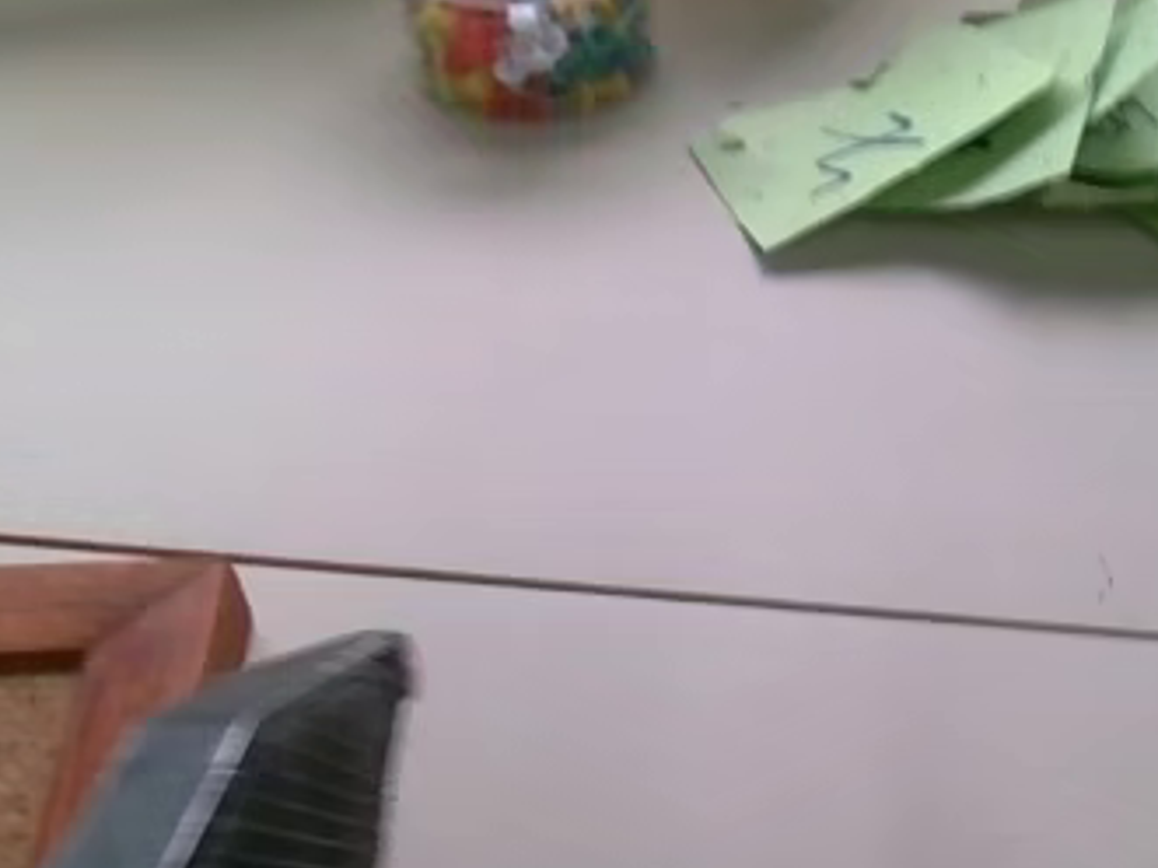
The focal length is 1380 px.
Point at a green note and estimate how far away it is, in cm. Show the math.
Location: (795, 166)
Opposite edges: (723, 198), (1014, 52)
Span in the image = √((1014 − 723)² + (198 − 52)²) = 326 px
Real span ≈ 7.7 cm
Depth = focal length × real span / span in the image = 1380 × 7.7 / 326 = 32.6 cm
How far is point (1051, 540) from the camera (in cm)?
23.9
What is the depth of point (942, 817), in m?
0.20
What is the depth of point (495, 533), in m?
0.23
